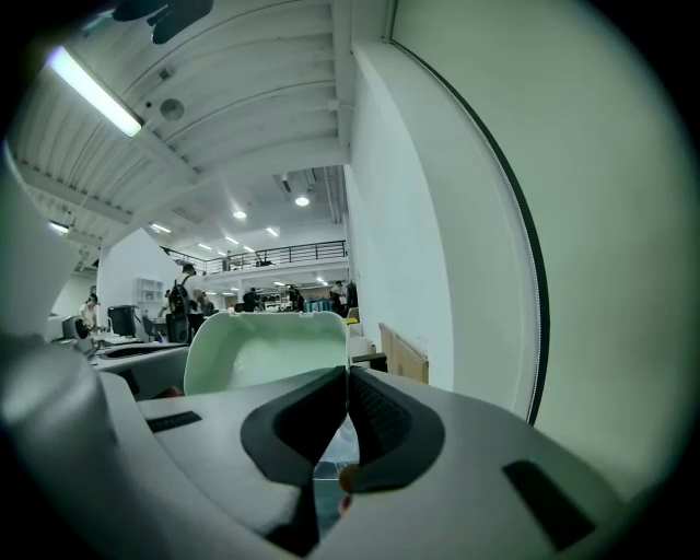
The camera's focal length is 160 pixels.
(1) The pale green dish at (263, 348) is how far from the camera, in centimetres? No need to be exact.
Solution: 14 cm
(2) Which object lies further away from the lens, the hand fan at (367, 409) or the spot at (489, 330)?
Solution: Can't see any hand fan
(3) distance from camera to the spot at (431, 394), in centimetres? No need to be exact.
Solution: 7 cm
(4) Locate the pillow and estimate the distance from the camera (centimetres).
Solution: Not in view
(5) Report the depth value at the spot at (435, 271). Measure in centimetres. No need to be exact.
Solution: 28 cm
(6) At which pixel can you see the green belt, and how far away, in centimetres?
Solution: Green belt not visible
